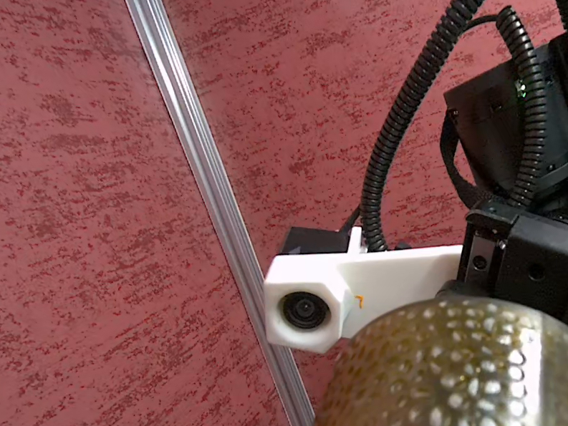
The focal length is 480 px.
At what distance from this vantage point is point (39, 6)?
26.79 inches

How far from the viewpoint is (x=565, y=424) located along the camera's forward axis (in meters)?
0.07

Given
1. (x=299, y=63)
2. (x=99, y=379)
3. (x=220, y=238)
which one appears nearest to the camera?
(x=99, y=379)

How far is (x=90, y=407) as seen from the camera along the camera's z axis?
561 mm

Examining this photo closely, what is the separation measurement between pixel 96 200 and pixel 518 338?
2.059ft

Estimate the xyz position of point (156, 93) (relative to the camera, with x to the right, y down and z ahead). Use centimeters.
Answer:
(-16.2, -15.1, 81.2)

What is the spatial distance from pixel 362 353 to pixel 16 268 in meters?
0.52

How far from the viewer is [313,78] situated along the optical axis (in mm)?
753

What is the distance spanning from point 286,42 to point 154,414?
0.50 m

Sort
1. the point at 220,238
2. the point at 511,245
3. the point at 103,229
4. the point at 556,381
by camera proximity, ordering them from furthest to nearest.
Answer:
1. the point at 220,238
2. the point at 103,229
3. the point at 511,245
4. the point at 556,381

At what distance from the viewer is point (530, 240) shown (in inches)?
6.06

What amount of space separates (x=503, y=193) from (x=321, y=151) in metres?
0.56

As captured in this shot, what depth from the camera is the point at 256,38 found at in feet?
2.56

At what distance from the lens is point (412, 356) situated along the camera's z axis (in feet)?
0.27

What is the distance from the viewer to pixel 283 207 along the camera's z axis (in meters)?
0.81

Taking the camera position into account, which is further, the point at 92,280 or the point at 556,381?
the point at 92,280

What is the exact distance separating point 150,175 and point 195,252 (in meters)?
0.11

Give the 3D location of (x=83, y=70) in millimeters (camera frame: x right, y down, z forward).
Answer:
(-218, -149, 707)

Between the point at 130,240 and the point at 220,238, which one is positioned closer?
the point at 130,240

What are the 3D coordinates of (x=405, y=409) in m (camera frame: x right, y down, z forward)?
(0.019, 0.030, 0.074)

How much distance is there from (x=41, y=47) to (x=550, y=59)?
1.936ft

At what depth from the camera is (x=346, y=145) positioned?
0.75 metres

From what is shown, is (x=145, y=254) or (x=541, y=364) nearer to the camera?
(x=541, y=364)
